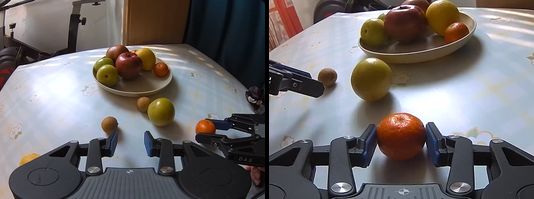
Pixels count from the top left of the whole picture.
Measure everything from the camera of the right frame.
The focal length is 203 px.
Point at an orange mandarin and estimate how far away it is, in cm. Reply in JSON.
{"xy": [401, 141], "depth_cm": 12.3}
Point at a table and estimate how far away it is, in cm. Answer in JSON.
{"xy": [532, 95], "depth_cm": 18.0}
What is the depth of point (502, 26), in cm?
33.1
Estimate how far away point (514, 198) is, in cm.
4.7
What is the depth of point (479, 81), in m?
0.22
